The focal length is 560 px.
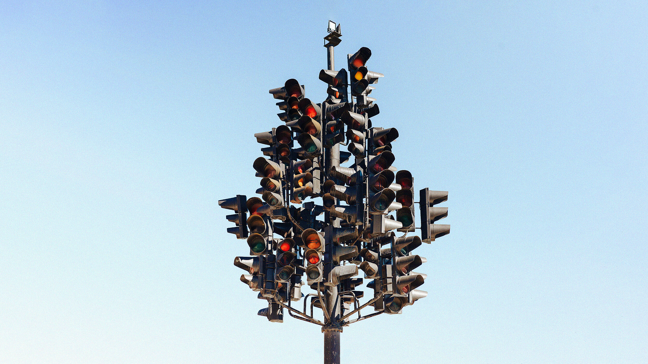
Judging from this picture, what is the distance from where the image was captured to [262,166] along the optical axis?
12.3 m

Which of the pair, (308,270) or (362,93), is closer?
(308,270)

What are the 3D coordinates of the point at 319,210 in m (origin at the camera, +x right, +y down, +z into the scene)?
(-0.10, 0.70, 13.60)

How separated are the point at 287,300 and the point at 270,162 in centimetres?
311

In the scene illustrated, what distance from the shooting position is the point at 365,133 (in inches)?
515

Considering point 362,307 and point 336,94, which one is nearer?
point 362,307

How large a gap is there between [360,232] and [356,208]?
2.05 feet

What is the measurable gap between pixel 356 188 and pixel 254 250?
8.49ft

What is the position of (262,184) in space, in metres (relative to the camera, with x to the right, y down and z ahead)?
(-1.32, 0.06, 12.00)

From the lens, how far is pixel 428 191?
11945 mm

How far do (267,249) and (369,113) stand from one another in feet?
13.8

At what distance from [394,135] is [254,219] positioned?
3.84 meters

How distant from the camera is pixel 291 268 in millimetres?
11633

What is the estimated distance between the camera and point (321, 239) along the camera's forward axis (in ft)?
37.0

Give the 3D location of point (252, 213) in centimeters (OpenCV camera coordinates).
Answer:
(-163, 72, 1265)

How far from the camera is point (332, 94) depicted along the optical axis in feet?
47.4

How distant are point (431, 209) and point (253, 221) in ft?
12.6

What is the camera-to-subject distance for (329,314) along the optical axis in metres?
12.6

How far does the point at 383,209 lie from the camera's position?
11211 mm

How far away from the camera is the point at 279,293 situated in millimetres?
12453
